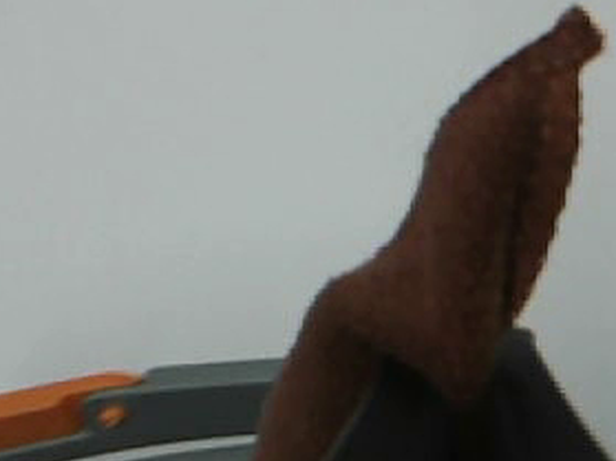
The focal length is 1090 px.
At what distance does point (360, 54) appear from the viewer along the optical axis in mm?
737

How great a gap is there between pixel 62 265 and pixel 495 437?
1.987 ft

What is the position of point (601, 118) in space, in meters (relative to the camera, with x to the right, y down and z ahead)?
(0.185, -0.070, 0.672)

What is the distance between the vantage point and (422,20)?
745 millimetres

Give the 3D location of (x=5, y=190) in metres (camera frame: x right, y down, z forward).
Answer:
(-0.187, -0.027, 0.720)

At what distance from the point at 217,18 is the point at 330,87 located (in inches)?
4.38

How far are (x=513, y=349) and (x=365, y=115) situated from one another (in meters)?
0.601

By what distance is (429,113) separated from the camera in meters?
0.697

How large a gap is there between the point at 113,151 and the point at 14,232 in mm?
78

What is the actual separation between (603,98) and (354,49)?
17.4cm

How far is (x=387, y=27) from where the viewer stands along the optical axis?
2.449 ft

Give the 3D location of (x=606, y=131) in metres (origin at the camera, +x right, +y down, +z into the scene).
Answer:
(0.187, -0.061, 0.666)

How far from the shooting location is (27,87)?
0.769 meters

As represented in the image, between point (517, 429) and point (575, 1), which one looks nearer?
point (517, 429)

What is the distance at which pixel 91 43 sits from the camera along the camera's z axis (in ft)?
2.576

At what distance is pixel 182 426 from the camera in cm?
42.5

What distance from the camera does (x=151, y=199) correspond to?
2.280 feet

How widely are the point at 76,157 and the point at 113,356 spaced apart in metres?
0.152

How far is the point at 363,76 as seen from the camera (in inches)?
28.55

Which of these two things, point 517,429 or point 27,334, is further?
point 27,334
